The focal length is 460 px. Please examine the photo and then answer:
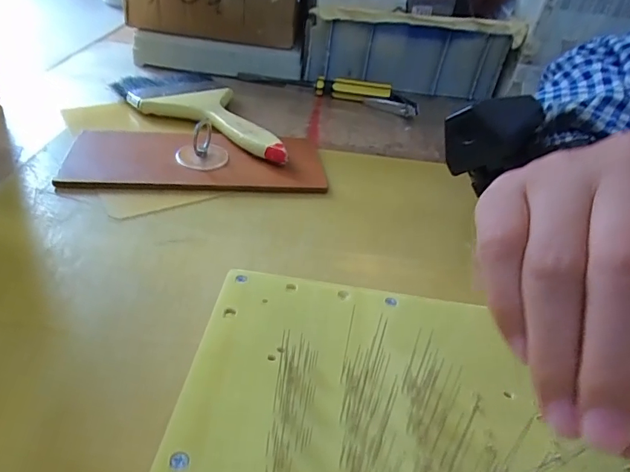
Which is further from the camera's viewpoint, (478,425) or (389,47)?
(389,47)

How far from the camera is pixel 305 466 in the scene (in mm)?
135

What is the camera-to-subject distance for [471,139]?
22.5cm

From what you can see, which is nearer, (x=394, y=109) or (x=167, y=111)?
(x=167, y=111)

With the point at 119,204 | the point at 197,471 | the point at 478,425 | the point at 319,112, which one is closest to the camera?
the point at 197,471

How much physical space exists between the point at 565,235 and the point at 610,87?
19.4 centimetres

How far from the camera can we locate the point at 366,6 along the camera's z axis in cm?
46.7

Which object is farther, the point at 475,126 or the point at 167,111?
the point at 167,111

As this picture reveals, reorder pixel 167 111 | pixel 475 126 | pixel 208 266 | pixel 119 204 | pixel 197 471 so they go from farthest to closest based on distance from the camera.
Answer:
pixel 167 111
pixel 119 204
pixel 208 266
pixel 475 126
pixel 197 471

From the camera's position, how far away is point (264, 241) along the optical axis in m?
0.290

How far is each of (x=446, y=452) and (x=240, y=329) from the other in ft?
0.280

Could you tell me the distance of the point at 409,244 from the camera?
308mm

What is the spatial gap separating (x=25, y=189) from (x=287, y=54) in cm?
31.2

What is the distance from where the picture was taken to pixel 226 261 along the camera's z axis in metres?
0.275

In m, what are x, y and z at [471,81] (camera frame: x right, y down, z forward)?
(0.177, -0.175, 0.532)

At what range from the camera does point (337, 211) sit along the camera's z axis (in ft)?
1.078

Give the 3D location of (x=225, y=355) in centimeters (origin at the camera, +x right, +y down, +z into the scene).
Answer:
(-3.3, 4.4, 16.8)

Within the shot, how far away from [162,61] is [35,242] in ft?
1.067

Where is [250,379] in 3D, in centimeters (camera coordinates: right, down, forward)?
(-2.3, 5.1, 16.1)

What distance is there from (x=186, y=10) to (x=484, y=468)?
51.5 centimetres

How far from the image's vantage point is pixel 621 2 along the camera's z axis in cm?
45.8

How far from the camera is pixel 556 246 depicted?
13.1 cm

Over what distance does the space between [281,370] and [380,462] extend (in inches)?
1.80
